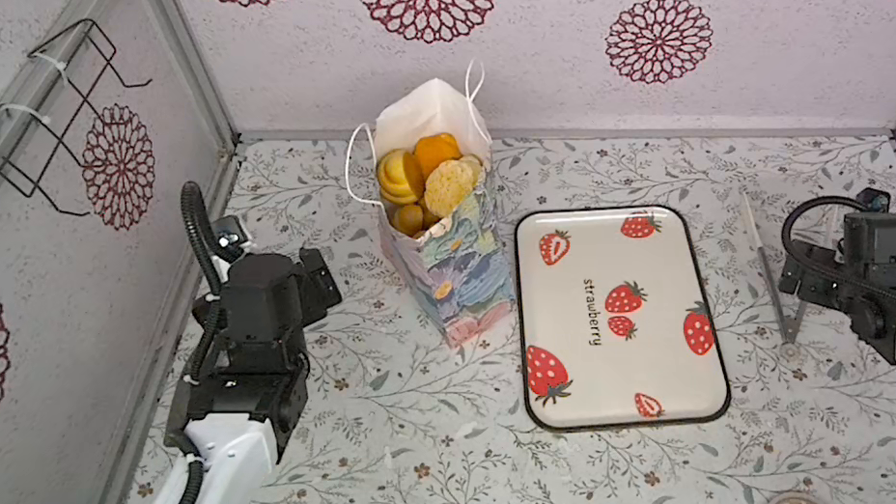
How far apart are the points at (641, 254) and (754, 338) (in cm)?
20.1
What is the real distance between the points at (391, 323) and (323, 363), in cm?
10.4
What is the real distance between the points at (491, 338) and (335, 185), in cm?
38.7
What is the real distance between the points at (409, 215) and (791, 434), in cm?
56.1
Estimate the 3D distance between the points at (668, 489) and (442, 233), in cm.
41.6
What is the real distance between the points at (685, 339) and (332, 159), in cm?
65.3
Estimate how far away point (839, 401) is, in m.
0.939
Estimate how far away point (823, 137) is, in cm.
124.6
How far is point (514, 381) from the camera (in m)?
0.954
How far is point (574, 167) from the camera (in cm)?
120.2
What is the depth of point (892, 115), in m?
1.264
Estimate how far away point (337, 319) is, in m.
1.021
